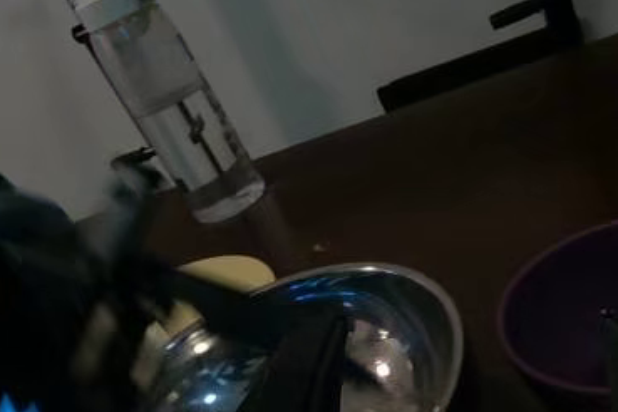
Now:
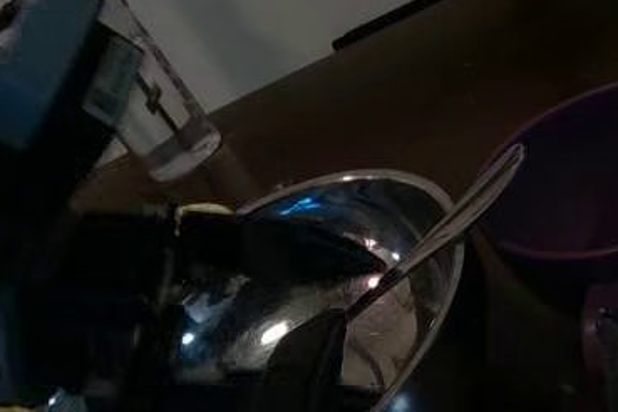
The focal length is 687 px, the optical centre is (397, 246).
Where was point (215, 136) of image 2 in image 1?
[259, 184]
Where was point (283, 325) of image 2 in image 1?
hidden
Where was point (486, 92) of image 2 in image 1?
[521, 181]
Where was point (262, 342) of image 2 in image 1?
out of view
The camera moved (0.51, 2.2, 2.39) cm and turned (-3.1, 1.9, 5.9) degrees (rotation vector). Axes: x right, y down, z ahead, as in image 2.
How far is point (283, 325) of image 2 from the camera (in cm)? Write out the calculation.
Same point in image 1: hidden, so can't triangulate
Depth: about 25.4 cm
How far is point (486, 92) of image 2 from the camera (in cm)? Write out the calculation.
Same point in image 1: (521, 181)
Lens distortion: small
With the camera's turn undone = (521, 181) rotated by (3.1, -1.9, -5.9) degrees = (489, 132)
Shift in y = 132 - 92 = 40 px
Pixels from centre = 132 - 246 = -114 px
Depth = (focal length * move down - pixels from centre * move ahead) / shift = (687 * 2.2 - (-114) * 2.39) / 40 = (1511.4 - (-272.46)) / 40 = 1783.86 / 40 = 44.6 cm
